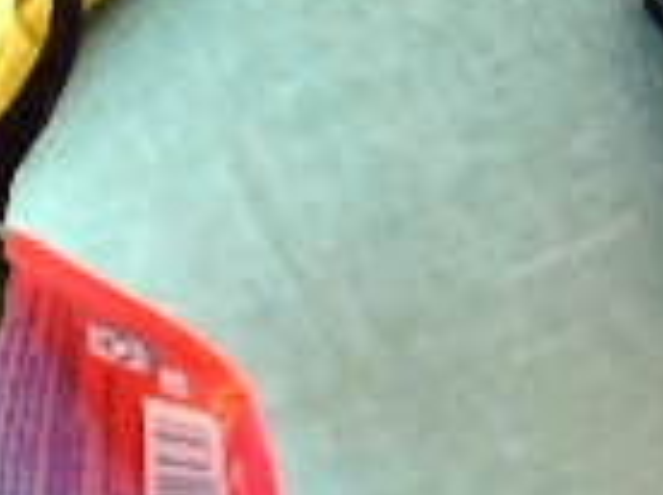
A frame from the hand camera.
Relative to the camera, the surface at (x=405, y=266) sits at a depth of 129mm.
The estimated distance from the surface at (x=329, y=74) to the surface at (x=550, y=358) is 123mm.
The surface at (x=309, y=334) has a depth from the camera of 139mm.
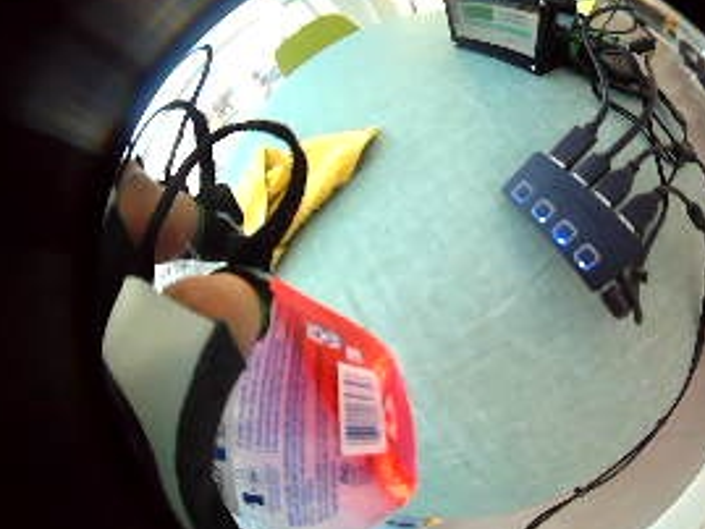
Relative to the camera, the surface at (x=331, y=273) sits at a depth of 208mm.
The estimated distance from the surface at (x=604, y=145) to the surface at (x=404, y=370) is 248mm.
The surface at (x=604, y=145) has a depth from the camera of 62mm.
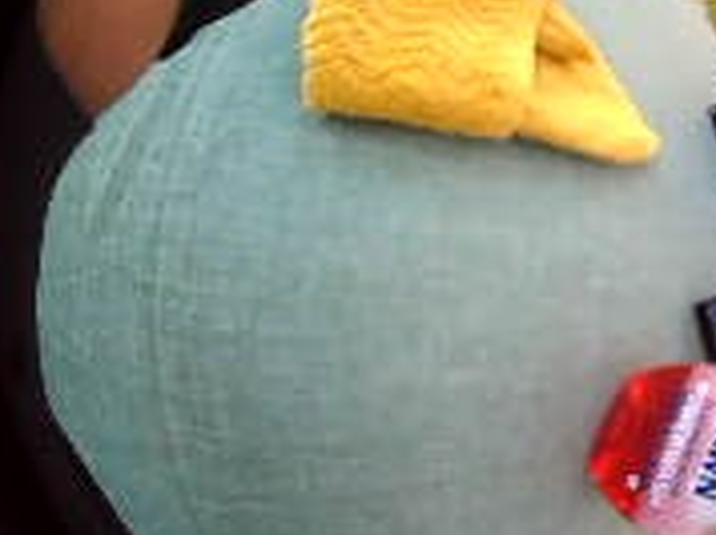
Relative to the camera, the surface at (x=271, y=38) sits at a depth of 149mm.
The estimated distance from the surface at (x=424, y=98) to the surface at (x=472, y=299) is 96mm.
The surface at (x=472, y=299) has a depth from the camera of 152mm.
